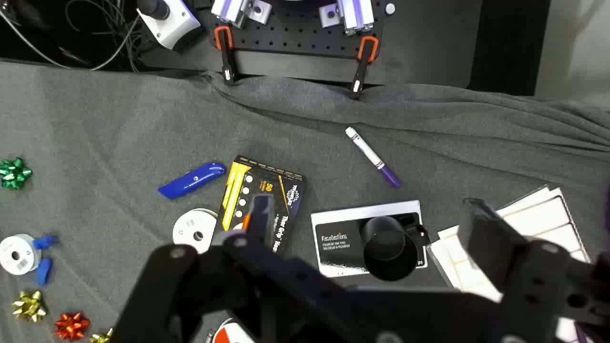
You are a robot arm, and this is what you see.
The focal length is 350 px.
> What distance separates the clamps at (361, 72) from the camera, in cm? Number only.
60.6
> What gripper opening do I need for the mug at (389, 245), in cm? Number only.
9.2
> how far away is the mug at (389, 245) from the camera in this shot
I need it in cm. Number only.
60.3
